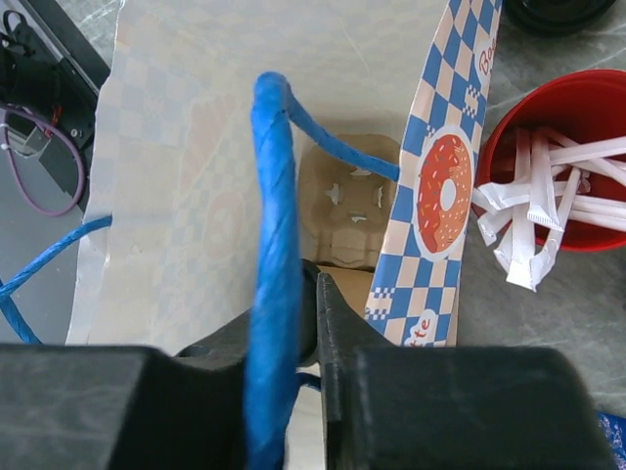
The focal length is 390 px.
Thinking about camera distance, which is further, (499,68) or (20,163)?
(20,163)

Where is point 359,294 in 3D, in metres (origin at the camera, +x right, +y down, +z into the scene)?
(0.036, 0.056, 0.351)

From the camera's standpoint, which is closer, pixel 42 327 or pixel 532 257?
pixel 532 257

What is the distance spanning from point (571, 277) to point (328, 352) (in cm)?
36.7

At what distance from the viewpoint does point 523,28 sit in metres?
0.343

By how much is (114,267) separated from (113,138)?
0.300ft

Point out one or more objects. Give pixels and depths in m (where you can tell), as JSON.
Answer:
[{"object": "cardboard carrier", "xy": [348, 195], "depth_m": 0.384}, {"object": "blue handle", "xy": [274, 176]}]

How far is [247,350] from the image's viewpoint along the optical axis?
0.075 meters

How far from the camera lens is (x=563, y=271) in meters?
0.358

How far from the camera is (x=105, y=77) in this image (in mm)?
502

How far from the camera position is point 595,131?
0.276 m

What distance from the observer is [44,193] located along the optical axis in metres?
0.538

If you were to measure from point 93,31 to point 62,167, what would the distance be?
0.611 feet

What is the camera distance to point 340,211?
15.22 inches

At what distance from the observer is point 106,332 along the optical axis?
26.6 cm

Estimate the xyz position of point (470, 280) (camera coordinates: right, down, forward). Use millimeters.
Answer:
(150, 47, 383)

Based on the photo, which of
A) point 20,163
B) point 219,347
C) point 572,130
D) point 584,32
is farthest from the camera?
point 20,163

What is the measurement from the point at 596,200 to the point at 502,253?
111 mm
